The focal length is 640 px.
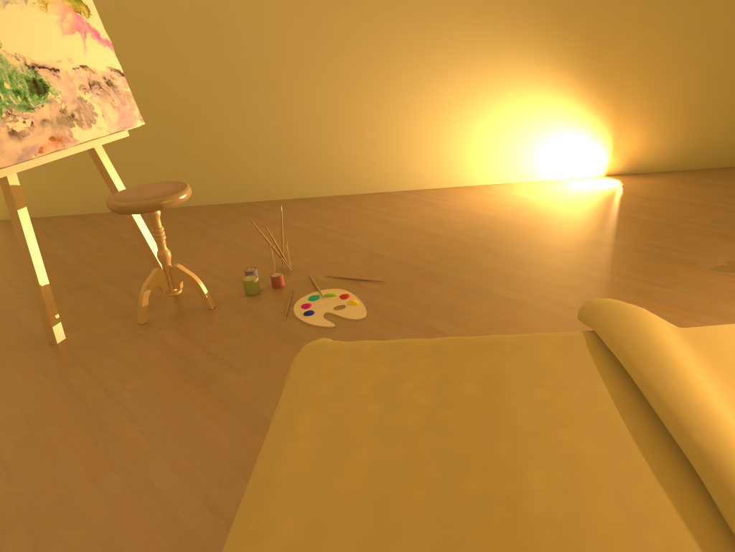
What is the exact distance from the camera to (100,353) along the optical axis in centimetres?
258

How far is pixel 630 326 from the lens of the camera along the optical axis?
4.56 feet

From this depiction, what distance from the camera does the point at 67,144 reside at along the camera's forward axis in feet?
9.15

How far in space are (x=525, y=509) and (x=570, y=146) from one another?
3.48 metres

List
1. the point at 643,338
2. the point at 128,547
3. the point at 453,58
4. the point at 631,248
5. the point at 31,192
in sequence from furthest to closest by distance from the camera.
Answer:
the point at 31,192 > the point at 453,58 > the point at 631,248 > the point at 128,547 > the point at 643,338

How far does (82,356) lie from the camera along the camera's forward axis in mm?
2571

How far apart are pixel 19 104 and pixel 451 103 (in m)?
2.47

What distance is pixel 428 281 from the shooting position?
291 cm

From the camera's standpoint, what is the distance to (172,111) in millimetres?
4242

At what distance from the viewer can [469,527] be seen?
1.00 m

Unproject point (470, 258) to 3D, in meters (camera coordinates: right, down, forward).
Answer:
(0.50, -0.09, 3.11)

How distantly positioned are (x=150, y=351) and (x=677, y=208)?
280cm

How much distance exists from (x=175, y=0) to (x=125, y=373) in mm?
2609

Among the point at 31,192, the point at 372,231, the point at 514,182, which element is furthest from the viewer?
the point at 31,192

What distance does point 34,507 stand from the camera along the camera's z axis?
177 cm

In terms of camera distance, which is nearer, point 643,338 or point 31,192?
point 643,338

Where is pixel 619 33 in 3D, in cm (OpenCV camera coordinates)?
(151, -145, 381)

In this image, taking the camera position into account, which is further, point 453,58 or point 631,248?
point 453,58

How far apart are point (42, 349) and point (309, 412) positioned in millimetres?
1827

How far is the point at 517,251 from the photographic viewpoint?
313cm

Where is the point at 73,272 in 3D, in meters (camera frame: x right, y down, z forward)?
(-1.61, -0.02, 3.49)

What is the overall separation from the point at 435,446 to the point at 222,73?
138 inches

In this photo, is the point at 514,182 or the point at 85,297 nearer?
the point at 85,297
